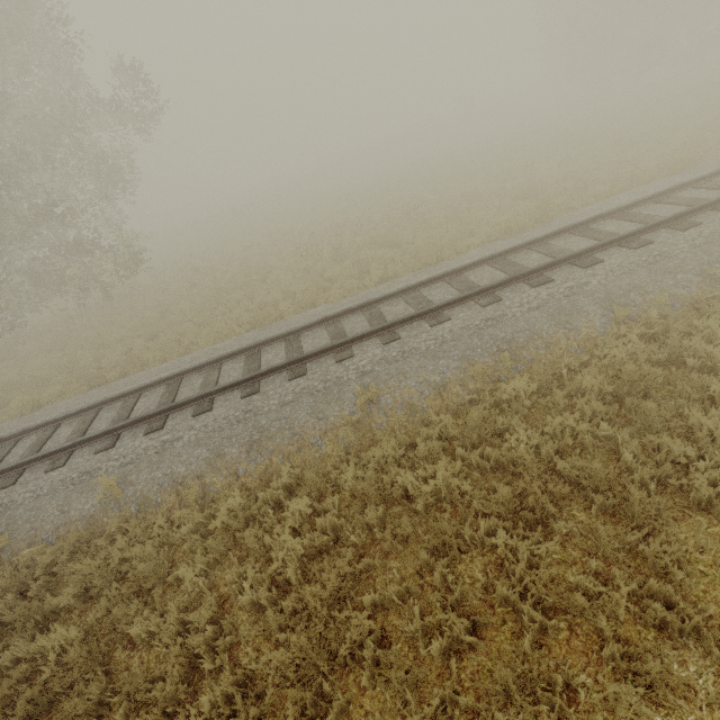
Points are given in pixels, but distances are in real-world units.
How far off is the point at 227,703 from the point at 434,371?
5330mm

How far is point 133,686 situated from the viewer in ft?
13.4

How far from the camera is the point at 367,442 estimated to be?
639 cm

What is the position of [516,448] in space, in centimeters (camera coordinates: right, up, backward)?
(222, -125, -509)

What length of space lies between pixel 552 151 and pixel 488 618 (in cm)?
2351

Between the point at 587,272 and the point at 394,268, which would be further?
the point at 394,268

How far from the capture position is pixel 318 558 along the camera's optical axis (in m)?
5.04

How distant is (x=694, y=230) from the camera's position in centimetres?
800

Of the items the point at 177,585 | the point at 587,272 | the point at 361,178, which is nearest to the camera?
the point at 177,585

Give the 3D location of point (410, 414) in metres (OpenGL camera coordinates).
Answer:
(0.90, -0.98, -6.47)

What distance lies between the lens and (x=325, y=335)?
8961 millimetres

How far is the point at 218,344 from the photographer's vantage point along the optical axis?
1091 centimetres

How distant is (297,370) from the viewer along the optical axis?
787 cm

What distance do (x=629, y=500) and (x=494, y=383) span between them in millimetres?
2598

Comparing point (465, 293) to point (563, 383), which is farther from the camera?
point (465, 293)

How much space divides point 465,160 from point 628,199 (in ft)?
53.2

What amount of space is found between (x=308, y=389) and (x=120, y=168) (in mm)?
19043

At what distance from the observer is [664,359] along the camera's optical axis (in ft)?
19.5

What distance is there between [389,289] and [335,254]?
6.20m

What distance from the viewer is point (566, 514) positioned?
4.56m

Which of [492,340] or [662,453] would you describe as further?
[492,340]

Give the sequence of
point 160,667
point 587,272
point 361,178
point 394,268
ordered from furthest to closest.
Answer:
point 361,178 > point 394,268 > point 587,272 > point 160,667

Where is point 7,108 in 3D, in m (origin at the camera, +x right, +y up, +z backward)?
(-13.54, 9.65, -13.82)
